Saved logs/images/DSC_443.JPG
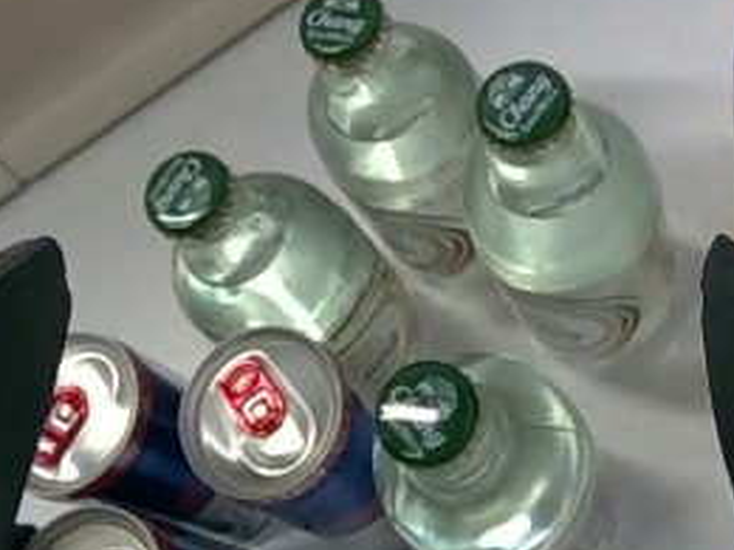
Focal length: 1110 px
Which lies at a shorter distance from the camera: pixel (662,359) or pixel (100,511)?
Pixel (100,511)
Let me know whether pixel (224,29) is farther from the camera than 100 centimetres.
No
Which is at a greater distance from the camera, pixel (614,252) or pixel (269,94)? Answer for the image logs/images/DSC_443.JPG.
Pixel (269,94)
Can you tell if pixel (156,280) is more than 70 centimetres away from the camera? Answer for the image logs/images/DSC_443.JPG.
No
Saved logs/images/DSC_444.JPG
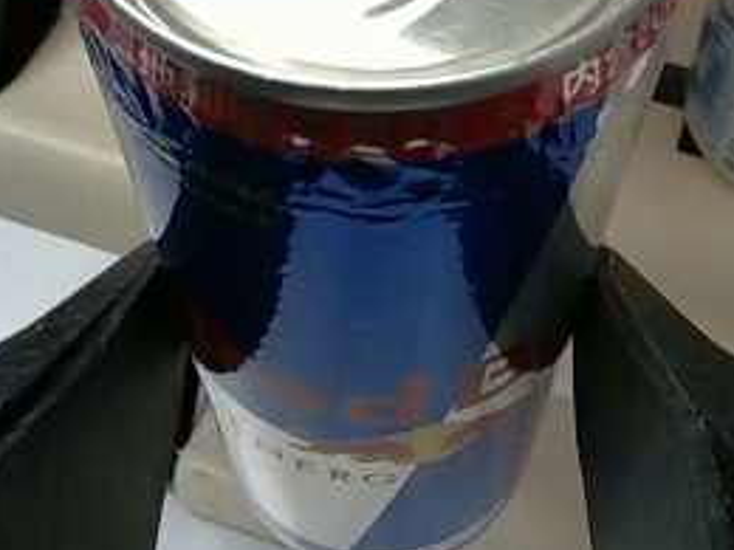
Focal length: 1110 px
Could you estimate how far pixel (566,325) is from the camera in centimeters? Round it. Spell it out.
Thirteen centimetres
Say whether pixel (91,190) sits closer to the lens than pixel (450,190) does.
No
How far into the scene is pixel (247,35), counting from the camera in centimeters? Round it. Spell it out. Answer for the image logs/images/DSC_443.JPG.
Fifty-five centimetres
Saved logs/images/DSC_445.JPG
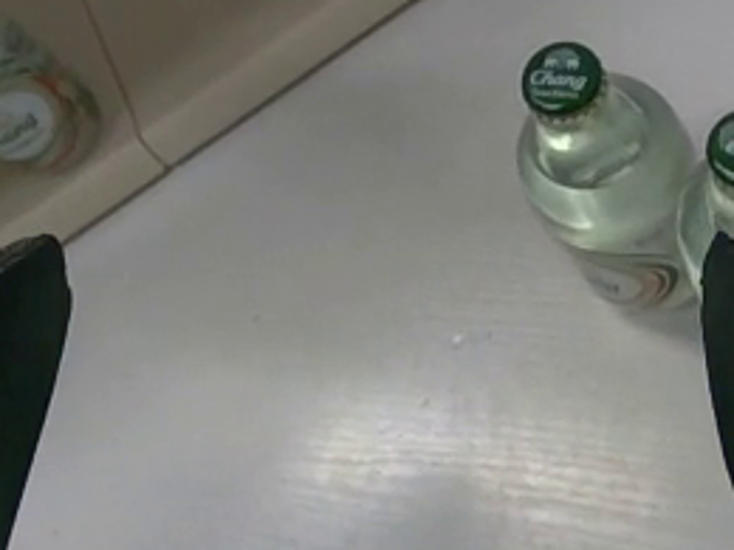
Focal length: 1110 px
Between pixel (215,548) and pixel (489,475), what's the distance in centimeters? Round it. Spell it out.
Fourteen centimetres
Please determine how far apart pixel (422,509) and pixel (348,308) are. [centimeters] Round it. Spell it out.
Ten centimetres
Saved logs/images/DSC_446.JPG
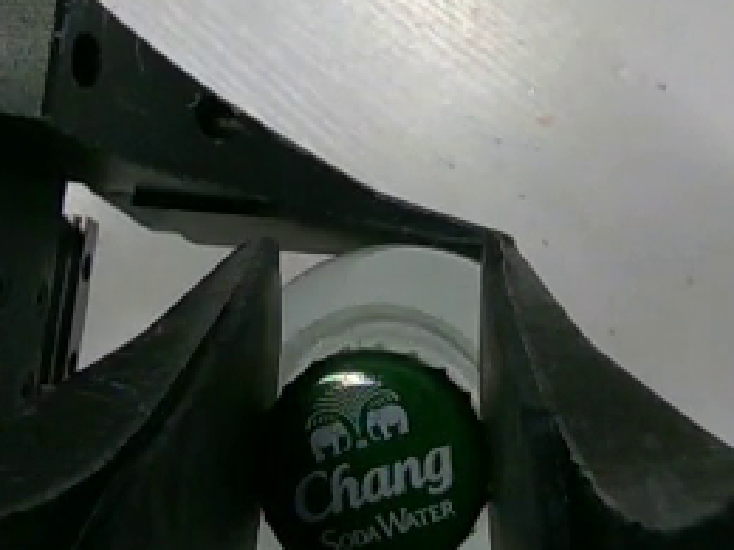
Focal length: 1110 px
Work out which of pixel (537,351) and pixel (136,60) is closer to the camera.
Pixel (537,351)
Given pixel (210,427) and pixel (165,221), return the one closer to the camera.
Pixel (210,427)
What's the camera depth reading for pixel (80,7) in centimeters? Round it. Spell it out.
Fifteen centimetres
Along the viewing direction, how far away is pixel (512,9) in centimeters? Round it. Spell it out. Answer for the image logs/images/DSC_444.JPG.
Eight centimetres
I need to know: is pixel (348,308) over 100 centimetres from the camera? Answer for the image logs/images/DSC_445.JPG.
No
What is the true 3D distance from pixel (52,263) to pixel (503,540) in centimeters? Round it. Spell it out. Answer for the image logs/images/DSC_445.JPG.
Thirty-seven centimetres
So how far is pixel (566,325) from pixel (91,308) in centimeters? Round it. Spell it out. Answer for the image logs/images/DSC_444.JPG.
Five centimetres
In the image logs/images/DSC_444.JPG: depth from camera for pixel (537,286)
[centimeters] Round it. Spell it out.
Eleven centimetres
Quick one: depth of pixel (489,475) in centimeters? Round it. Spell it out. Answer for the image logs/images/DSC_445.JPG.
Fifty centimetres
